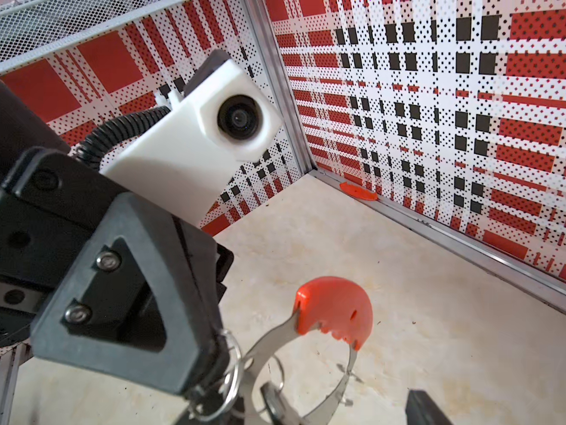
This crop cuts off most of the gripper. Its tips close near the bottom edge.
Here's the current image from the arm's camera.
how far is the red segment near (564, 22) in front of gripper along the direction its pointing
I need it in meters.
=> 0.260 m
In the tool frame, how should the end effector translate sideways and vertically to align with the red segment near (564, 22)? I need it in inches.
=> 8.8 in to the right and 5.7 in up
